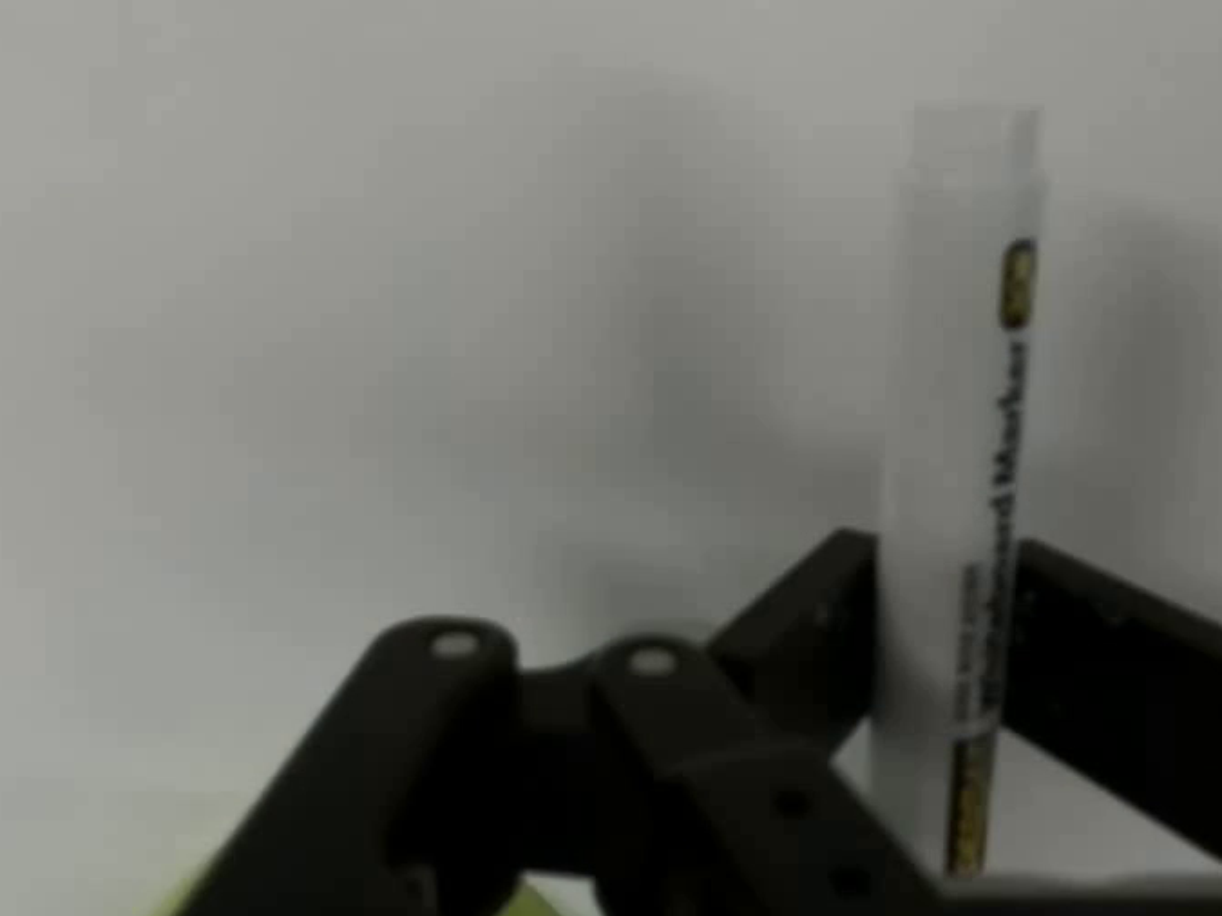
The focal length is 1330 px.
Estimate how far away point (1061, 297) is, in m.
0.177
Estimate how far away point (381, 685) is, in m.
0.117
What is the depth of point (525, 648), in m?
0.204
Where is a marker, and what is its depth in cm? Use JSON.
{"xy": [969, 411], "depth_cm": 13.6}
